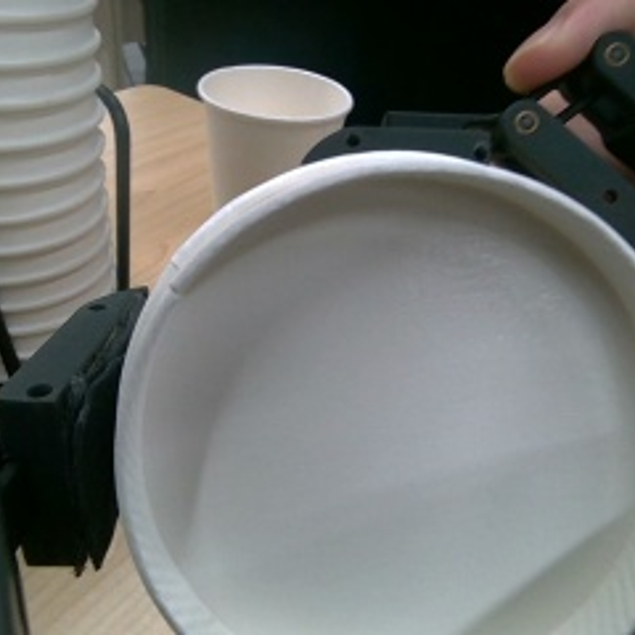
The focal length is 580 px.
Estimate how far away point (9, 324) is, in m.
0.244
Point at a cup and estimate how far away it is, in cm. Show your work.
Position in the image: (252, 138)
Endpoints: (211, 138), (344, 118)
Size in pixels = √((344 − 211)² + (138 − 118)²) = 134 px
Physical size ≈ 7.4 cm
Depth = focal length × physical size / size in pixels = 580 × 7.4 / 134 = 32.0 cm
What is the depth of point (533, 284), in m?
0.073
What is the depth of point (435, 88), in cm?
113.7
